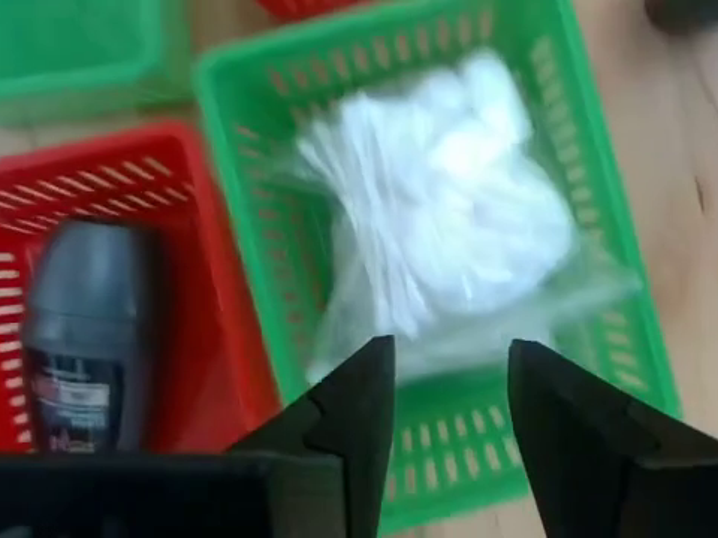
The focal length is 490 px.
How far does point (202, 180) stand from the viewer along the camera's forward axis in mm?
148

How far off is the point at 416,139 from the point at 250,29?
4.06 inches

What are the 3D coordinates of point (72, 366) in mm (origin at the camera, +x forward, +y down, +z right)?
(169, 32, -94)

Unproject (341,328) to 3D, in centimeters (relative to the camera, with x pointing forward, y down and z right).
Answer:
(15.1, 1.8, -0.5)

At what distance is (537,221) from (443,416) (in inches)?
3.27

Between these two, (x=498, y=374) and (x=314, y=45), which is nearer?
(x=314, y=45)

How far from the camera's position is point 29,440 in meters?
0.194

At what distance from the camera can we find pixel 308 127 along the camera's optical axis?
0.157 meters

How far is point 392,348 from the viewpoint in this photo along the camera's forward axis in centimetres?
10.0

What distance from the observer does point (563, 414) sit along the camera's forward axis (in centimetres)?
7.4

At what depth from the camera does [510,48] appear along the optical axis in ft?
0.529

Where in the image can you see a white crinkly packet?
(436, 195)

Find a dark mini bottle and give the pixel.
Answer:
[77,344]

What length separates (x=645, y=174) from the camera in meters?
0.188

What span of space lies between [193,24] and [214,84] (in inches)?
3.06

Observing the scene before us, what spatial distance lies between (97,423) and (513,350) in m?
0.150

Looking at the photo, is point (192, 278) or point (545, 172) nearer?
point (545, 172)

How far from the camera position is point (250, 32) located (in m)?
0.205
